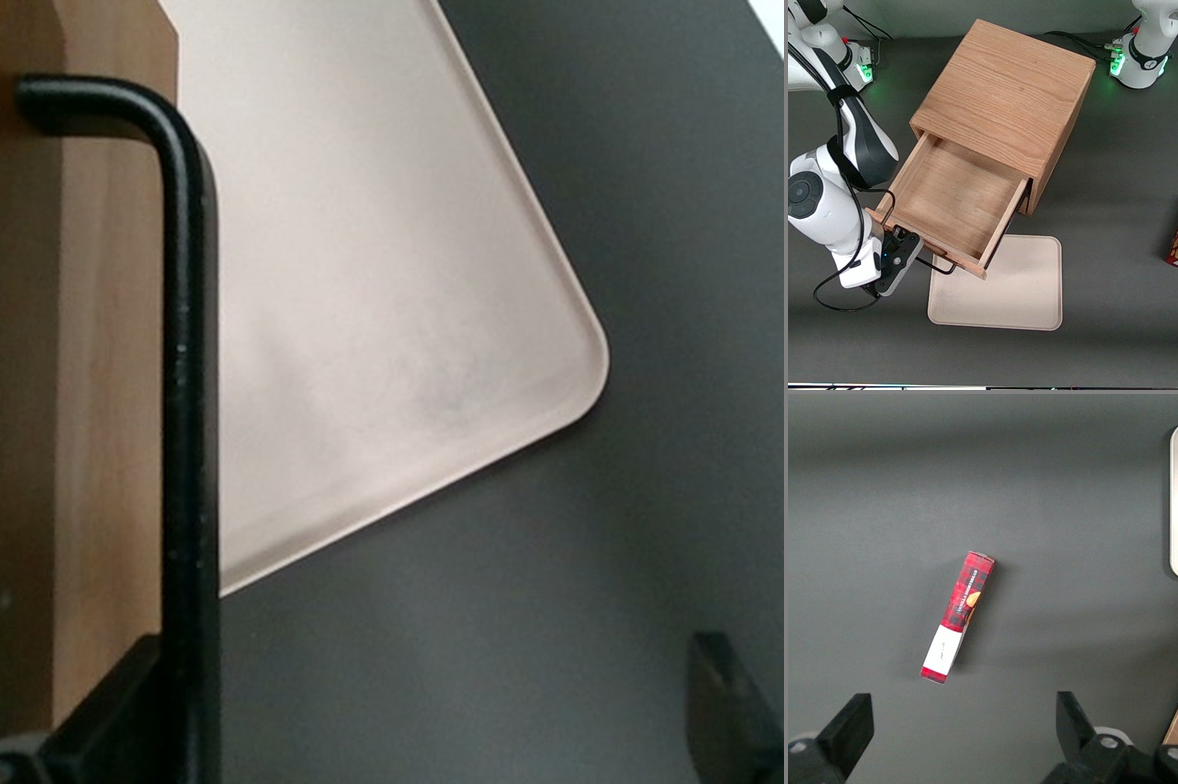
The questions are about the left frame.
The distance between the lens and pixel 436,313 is forty-two centimetres.
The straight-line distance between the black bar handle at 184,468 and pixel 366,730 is thirty centimetres.
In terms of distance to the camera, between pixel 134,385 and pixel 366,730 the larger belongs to pixel 366,730.
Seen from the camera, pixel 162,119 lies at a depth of sixteen centimetres.
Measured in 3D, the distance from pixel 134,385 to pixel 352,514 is twenty-one centimetres.
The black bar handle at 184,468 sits fifteen centimetres from the camera.
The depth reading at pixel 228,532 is forty-one centimetres.
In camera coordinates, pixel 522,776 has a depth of forty centimetres.
